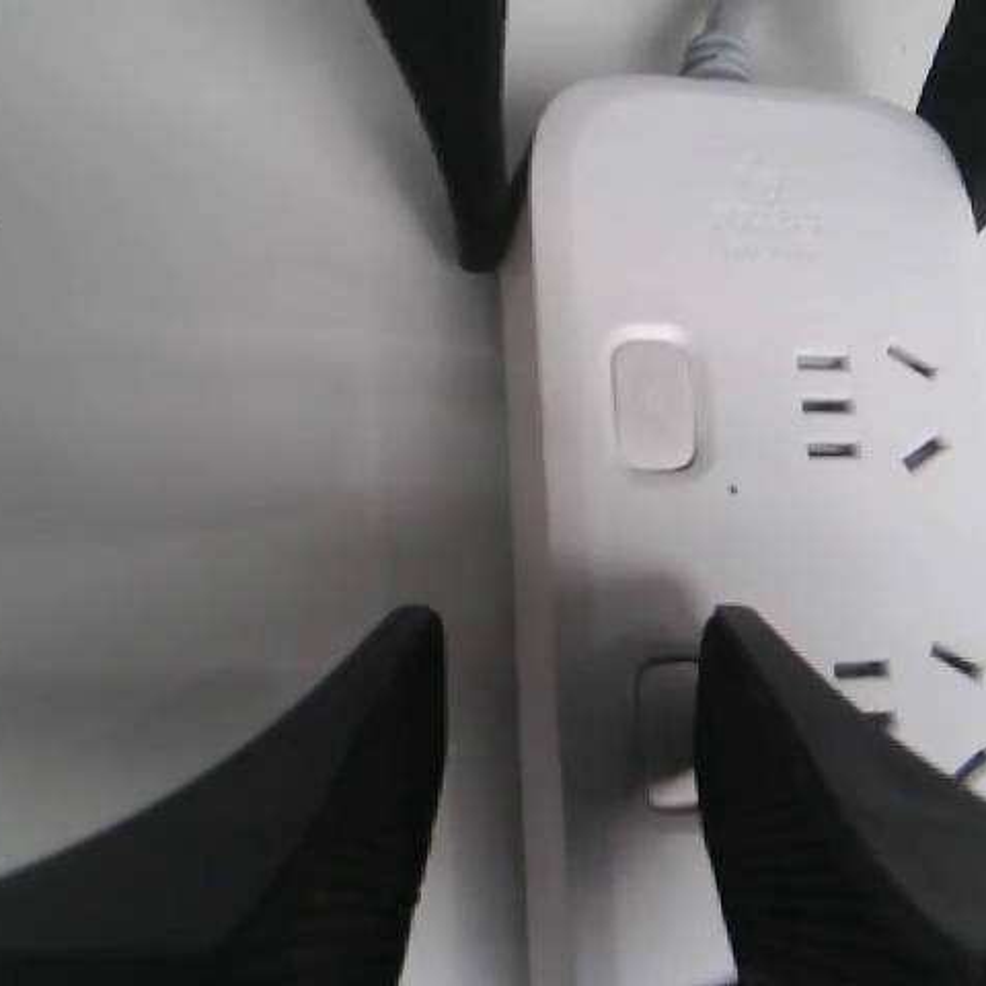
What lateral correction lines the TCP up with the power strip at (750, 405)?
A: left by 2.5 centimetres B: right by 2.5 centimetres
B
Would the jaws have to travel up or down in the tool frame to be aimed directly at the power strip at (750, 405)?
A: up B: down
A
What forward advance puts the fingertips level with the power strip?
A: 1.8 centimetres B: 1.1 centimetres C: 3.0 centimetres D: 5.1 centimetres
C
